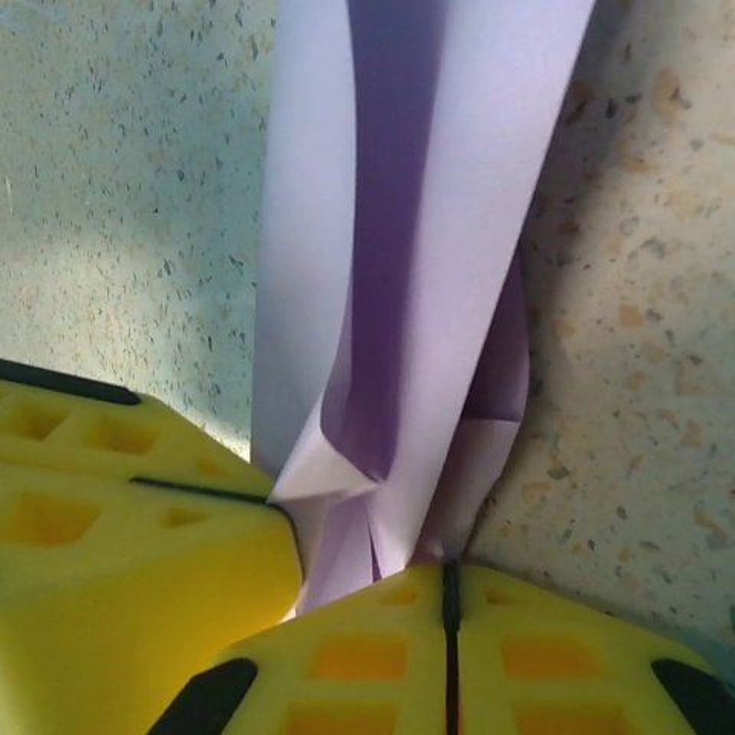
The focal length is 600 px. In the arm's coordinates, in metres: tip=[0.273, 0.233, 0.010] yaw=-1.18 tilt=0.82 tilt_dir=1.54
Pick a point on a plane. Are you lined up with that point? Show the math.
Plane: pixel (411, 261)
Where the gripper would land if lowered vertically: (468, 587)
Gap right in the picture ≈ -0.004 m
Gap up in the picture ≈ 0.051 m
Picture right, in the arm's axes = (cos(yaw), sin(yaw)) = (cos(-1.18), sin(-1.18)) = (0.381, -0.925)
Picture up, in the arm's axes = (-sin(yaw), cos(yaw)) = (0.925, 0.381)
Move = gap right · picture right + gap up · picture up = -0.004 · (0.381, -0.925) + 0.051 · (0.925, 0.381) = (0.046, 0.023) m
Target = tip + move = (0.273, 0.233) + (0.046, 0.023) = (0.319, 0.256) m
Length of the move = √(0.046² + 0.023²) = 0.051 m
Lined up (within 0.02 m)? 0.051 ≥ 0.02, so no
